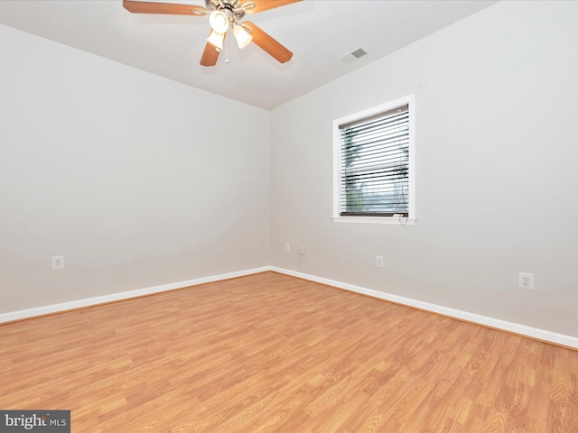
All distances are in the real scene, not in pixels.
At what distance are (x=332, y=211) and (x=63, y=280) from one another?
9.95 ft

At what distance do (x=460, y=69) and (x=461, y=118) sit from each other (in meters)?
0.44

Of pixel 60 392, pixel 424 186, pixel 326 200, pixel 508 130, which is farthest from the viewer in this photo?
pixel 326 200

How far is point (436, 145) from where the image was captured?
2492 millimetres

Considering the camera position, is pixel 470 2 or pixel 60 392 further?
pixel 470 2

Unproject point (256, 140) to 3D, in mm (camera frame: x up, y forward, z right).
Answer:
(1231, 4238, -517)

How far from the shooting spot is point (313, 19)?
2328mm

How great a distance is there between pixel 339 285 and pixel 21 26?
4.14 meters

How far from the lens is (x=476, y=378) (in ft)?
4.99

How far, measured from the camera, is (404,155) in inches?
110

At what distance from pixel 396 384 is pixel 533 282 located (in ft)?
4.76

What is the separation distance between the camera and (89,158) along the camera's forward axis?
9.16 ft

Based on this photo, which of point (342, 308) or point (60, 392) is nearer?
point (60, 392)

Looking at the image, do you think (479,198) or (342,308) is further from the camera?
(342,308)

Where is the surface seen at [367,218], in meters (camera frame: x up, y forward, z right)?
(-0.03, 3.07, 0.91)

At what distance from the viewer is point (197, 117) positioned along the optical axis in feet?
11.8

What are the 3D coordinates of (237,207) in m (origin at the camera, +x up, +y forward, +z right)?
(0.14, 4.01, -0.78)

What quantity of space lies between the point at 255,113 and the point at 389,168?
2376mm

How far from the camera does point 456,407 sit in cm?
130

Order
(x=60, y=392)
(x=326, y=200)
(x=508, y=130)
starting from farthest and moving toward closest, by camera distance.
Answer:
(x=326, y=200) > (x=508, y=130) > (x=60, y=392)

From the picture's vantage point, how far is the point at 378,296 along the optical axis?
9.66ft

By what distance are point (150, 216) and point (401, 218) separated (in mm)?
2892

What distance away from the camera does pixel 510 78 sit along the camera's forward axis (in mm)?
2092
